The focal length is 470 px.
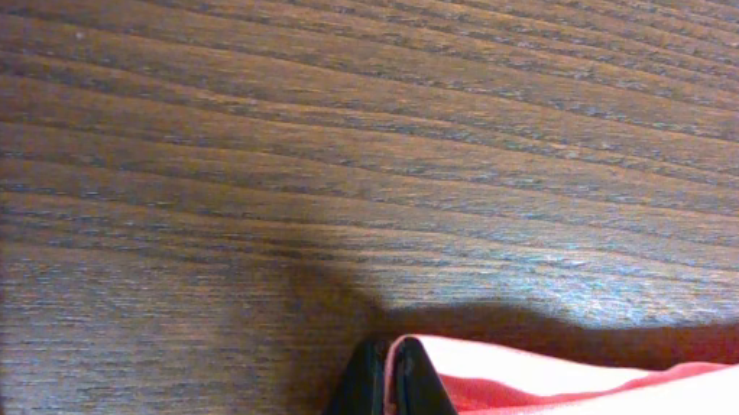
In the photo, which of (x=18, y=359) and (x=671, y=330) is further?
(x=671, y=330)

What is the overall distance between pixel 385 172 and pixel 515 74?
0.116 ft

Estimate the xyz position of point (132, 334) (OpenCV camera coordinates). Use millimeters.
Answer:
(-45, 24, 92)

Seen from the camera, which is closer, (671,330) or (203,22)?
(203,22)

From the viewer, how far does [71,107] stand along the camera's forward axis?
0.085m

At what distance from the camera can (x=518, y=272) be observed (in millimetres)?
105

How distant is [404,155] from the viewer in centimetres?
9.7

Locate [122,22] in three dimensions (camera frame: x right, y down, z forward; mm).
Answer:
(-44, -33, 84)

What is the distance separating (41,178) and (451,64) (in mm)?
80

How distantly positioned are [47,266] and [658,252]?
132 millimetres

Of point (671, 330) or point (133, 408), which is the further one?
point (671, 330)

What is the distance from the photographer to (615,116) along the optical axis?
10.4 centimetres

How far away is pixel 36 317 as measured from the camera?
8.9 cm

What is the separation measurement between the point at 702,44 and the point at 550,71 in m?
0.041

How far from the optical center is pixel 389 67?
0.094 metres

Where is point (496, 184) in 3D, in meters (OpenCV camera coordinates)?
(0.028, -0.005, 0.101)

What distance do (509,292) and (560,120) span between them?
0.040m

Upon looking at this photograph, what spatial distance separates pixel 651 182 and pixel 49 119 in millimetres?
126

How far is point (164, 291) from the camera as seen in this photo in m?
0.092

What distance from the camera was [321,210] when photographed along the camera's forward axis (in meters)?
0.095

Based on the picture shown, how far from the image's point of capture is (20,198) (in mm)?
86
